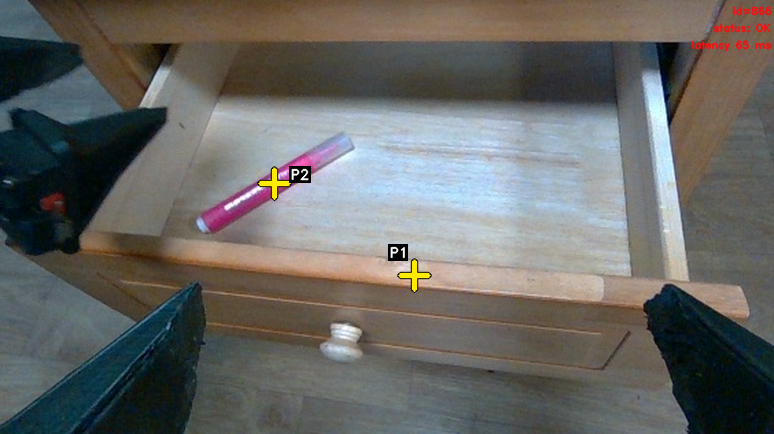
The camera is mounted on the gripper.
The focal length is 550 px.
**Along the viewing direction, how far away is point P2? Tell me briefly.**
Estimated at 16.1 inches.

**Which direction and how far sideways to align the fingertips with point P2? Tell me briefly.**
Roughly 3.3 inches to the left for point P2.

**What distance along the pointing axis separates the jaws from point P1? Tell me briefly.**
Something like 4.6 inches.

